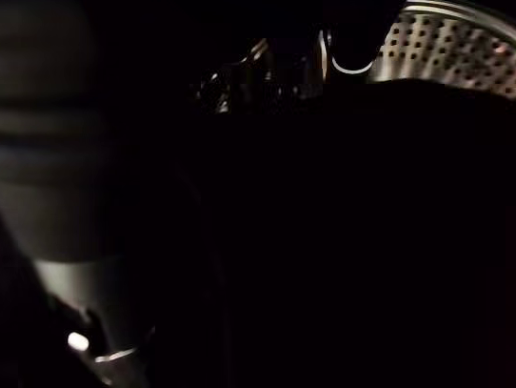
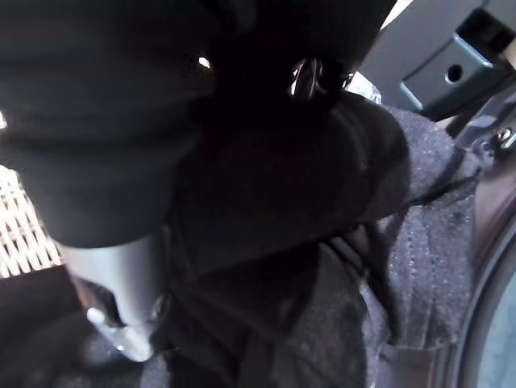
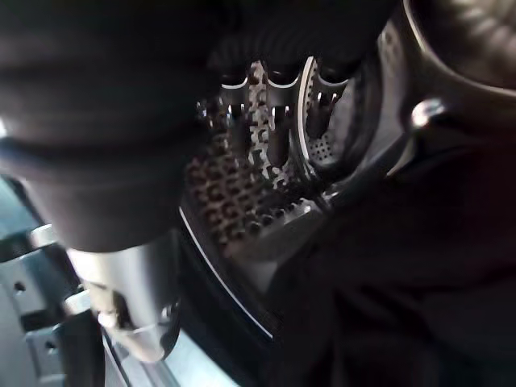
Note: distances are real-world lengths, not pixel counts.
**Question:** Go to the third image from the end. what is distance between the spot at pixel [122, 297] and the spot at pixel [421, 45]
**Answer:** 0.447m

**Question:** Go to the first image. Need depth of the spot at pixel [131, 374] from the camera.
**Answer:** 0.081m

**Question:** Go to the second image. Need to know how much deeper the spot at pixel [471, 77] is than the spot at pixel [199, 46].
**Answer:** 0.072m

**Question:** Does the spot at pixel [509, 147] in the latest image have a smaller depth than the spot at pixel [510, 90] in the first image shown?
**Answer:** yep

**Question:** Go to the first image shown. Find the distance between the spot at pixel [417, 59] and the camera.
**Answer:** 0.398m

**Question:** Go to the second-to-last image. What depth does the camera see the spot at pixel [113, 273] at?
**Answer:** 0.074m

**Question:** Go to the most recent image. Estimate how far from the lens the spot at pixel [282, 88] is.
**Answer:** 0.126m

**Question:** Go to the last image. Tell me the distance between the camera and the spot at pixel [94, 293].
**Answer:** 0.080m

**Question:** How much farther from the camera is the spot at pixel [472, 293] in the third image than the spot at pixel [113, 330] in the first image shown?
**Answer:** 0.046m

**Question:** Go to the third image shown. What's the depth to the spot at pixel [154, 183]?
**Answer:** 0.063m

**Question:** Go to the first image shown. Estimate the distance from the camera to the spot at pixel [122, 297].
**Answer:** 0.072m

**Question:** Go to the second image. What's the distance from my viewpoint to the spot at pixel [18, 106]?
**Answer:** 0.049m

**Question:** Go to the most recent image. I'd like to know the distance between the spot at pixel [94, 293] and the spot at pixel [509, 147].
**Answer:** 0.238m

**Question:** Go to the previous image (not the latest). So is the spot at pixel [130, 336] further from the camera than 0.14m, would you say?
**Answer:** nope

